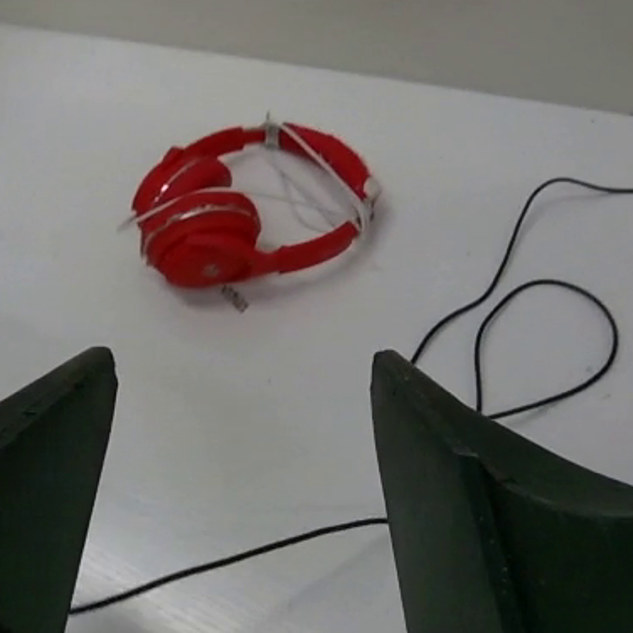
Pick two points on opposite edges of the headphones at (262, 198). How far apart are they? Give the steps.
Real size: about 19.2 cm
Edges: (138, 224), (371, 177)
Size in the image = sqrt((371 - 138)^2 + (224 - 177)^2) = 238 px
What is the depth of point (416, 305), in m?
0.495
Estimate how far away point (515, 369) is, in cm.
45.0
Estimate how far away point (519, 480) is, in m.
0.076
